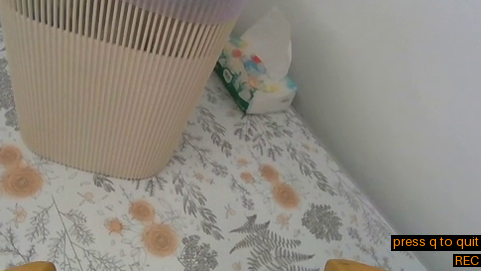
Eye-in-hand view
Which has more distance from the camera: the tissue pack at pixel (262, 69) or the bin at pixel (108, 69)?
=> The tissue pack.
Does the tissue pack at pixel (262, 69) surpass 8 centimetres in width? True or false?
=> True.
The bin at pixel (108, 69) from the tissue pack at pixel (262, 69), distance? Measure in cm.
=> Approx. 35 centimetres.
